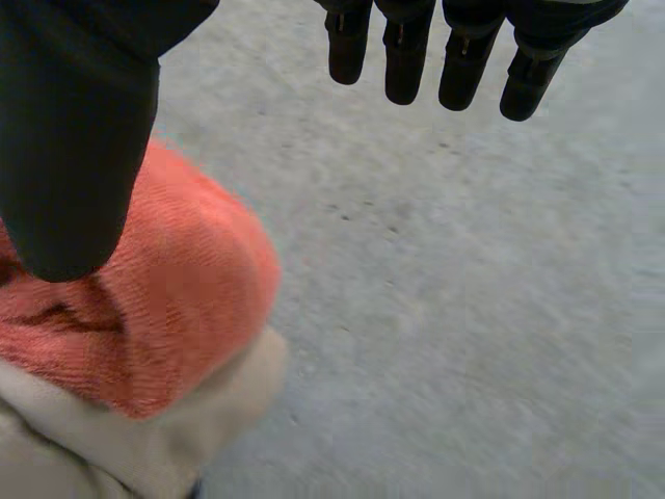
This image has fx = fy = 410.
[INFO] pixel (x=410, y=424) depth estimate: 65.2 centimeters
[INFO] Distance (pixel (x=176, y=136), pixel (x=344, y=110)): 24.6 centimeters
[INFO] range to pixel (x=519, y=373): 64.5 centimeters
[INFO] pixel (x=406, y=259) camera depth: 61.9 centimeters
